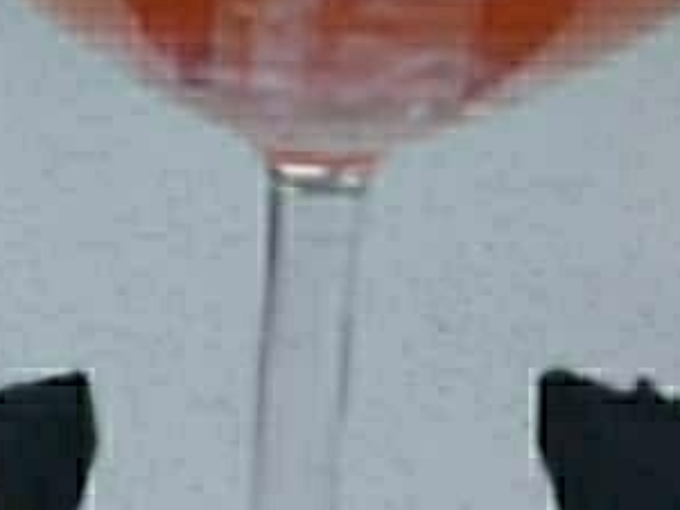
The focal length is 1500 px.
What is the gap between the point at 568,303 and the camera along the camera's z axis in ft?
1.11

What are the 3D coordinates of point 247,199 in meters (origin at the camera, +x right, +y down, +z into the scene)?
(-0.024, -0.014, 0.395)

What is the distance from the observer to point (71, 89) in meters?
0.48

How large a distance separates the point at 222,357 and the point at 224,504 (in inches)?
2.22

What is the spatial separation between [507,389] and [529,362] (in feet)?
0.05

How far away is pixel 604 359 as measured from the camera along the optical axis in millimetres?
313

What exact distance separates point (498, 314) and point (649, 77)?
208mm

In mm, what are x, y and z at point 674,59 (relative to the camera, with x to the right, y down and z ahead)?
(118, -69, 536)

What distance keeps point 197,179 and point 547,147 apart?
0.10m

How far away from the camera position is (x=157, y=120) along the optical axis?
454mm

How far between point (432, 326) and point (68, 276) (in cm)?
8.5

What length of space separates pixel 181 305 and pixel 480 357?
0.222ft

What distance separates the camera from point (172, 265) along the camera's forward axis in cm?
35.2

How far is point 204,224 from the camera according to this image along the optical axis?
1.236 ft

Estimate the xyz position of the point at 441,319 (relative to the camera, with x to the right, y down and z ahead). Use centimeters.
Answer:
(2.2, 1.4, 33.0)

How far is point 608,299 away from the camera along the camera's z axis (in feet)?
1.12

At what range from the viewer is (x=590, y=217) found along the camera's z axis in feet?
1.28

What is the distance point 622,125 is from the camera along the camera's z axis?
46.4cm
